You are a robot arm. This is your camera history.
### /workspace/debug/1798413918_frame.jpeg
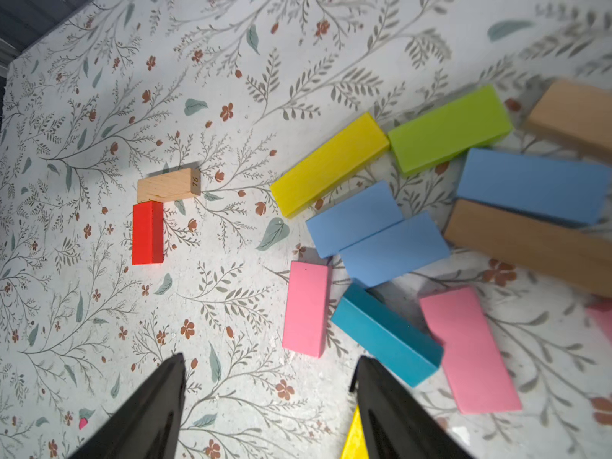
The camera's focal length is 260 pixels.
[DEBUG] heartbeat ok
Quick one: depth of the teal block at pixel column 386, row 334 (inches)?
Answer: 6.2 inches
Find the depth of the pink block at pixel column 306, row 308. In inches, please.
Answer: 7.4 inches
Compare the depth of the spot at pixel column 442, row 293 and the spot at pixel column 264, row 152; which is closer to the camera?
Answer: the spot at pixel column 442, row 293
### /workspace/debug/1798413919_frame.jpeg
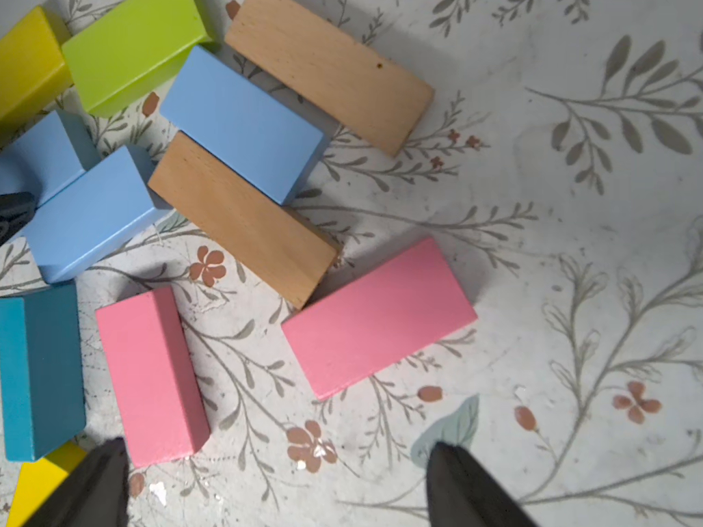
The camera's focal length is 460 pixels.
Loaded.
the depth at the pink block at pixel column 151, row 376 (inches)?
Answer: 6.9 inches
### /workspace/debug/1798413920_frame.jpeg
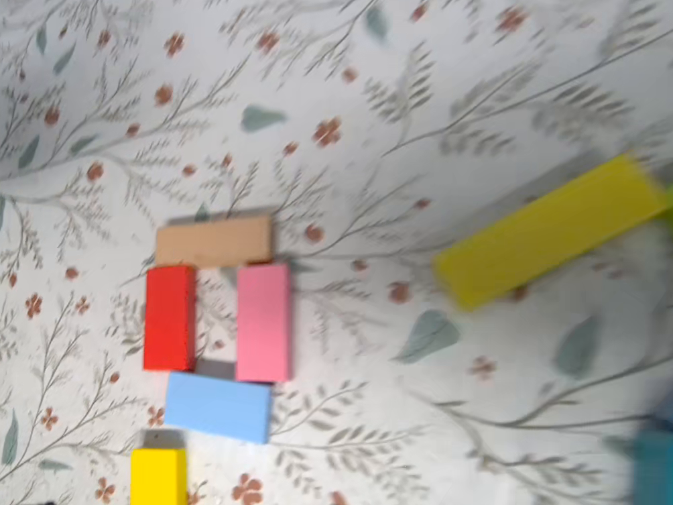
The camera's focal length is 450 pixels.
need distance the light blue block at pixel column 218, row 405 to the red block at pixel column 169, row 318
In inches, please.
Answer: 2.3 inches
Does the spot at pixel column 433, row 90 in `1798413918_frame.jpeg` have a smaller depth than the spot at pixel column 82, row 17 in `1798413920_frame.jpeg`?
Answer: yes
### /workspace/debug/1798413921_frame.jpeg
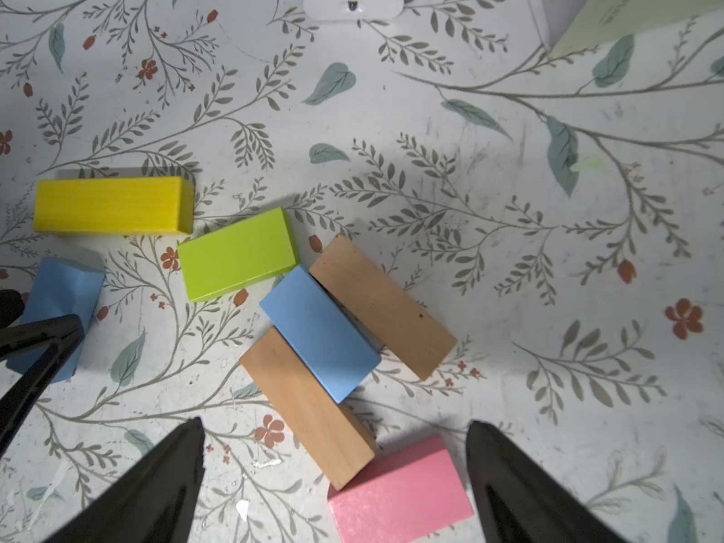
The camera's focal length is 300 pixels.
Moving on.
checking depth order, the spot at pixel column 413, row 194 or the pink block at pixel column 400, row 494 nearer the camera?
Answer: the pink block at pixel column 400, row 494
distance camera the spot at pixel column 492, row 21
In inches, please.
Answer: 6.8 inches
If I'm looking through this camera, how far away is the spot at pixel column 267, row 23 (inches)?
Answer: 7.0 inches
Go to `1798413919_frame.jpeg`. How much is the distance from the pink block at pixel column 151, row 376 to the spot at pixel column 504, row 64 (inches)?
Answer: 6.6 inches
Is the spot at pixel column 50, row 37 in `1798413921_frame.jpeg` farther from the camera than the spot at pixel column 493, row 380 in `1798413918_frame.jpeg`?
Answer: yes
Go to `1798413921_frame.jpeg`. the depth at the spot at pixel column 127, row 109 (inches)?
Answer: 7.0 inches
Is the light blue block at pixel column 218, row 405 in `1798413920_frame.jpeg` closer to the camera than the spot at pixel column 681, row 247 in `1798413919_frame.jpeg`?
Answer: no
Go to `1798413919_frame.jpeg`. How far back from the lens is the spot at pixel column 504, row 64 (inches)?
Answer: 6.4 inches
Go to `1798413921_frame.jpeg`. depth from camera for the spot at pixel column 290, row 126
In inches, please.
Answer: 6.8 inches
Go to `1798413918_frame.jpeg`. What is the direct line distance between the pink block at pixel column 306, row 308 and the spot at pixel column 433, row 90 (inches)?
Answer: 6.7 inches
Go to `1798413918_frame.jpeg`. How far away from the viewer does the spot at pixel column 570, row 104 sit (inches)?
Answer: 6.1 inches
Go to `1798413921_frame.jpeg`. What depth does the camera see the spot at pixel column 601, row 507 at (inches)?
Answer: 6.0 inches
